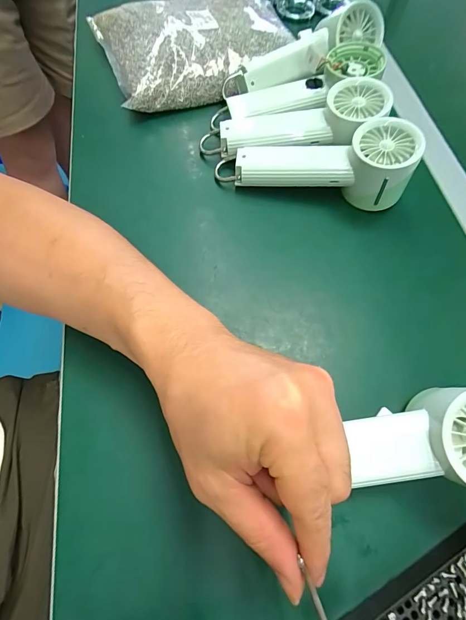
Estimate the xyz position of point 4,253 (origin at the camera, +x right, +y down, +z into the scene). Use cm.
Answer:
(-15.8, -3.9, 23.4)

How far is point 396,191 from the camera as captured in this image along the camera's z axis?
332 mm

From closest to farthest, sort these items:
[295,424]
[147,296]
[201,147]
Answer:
1. [295,424]
2. [147,296]
3. [201,147]

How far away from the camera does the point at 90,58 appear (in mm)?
443

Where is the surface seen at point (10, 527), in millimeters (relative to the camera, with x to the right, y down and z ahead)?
(-216, 211, 329)

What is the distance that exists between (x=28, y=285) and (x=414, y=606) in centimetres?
32.1

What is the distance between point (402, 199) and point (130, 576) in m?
0.393

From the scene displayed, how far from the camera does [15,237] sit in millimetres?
235

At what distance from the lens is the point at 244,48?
0.415m

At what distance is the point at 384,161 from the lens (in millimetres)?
310

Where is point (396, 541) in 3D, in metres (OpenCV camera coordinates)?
(0.111, 0.158, 0.230)

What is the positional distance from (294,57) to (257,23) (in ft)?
0.410

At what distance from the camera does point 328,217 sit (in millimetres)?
352

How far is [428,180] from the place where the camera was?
0.339 meters

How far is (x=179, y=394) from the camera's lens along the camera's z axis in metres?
0.167

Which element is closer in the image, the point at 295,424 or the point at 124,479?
the point at 295,424

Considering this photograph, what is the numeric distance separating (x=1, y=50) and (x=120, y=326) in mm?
638

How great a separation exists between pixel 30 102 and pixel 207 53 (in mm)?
409

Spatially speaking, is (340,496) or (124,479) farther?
(124,479)

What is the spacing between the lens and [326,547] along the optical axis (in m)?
0.152

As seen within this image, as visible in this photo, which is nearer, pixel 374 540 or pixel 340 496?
pixel 340 496

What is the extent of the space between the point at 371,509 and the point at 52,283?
270 millimetres

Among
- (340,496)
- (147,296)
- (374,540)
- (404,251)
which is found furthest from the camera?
(404,251)
